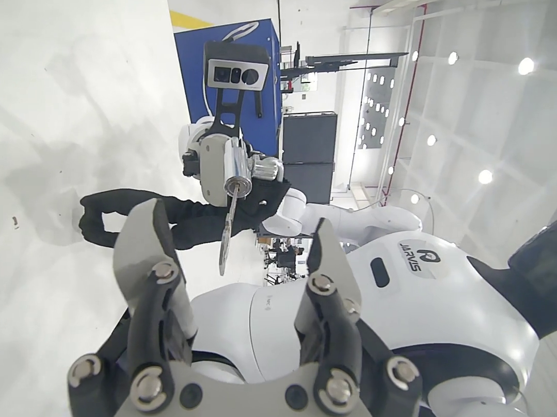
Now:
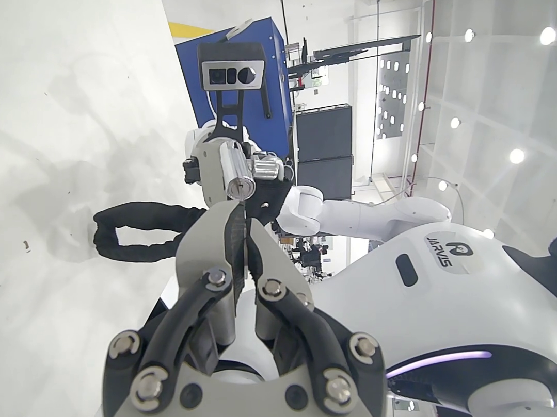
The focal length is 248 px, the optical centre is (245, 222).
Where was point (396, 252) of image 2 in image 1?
[371, 256]
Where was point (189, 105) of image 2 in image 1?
[183, 98]
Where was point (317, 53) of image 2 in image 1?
[309, 59]
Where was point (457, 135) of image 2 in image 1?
[432, 152]
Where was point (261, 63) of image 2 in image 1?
[265, 66]
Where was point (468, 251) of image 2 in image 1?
[436, 259]
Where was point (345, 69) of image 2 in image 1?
[333, 77]
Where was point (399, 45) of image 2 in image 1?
[387, 61]
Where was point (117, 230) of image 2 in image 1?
[104, 215]
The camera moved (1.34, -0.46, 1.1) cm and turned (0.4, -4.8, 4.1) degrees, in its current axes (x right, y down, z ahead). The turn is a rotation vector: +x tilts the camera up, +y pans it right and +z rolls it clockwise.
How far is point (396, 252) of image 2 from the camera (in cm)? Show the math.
Same point in image 1: (371, 256)
Lens distortion: small
Corrected for the turn = (371, 256) rotated by (-0.4, 4.8, -4.1) degrees = (401, 249)
Parallax in x = 401 - 396 = 5 px, too small to triangulate
Depth: about 43.0 cm
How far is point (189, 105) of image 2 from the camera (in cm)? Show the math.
Same point in image 1: (183, 98)
Lens distortion: small
Corrected for the turn = (183, 98) rotated by (-0.4, 4.8, -4.1) degrees = (196, 106)
Parallax in x = 196 - 189 = 7 px, too small to triangulate
Depth: about 61.0 cm
